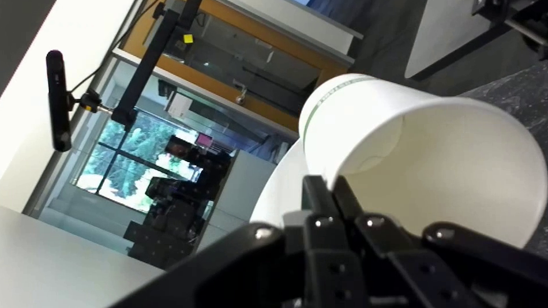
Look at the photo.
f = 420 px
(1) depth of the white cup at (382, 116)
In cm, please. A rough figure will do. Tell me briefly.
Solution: The distance between the lens and the white cup at (382, 116) is 15 centimetres.
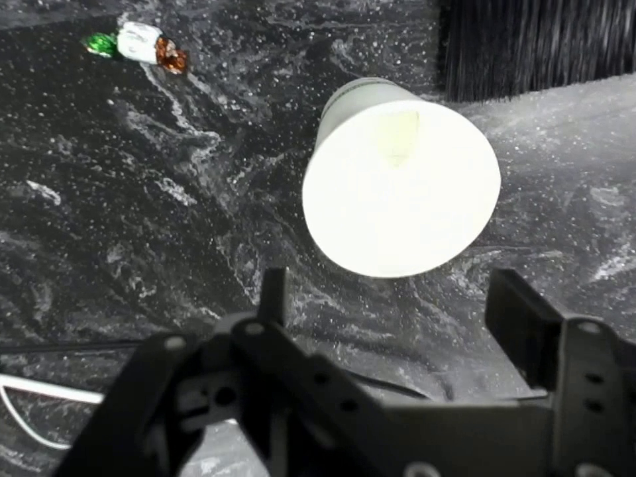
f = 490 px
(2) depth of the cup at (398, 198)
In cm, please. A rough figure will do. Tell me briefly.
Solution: The distance between the lens and the cup at (398, 198) is 22 centimetres.
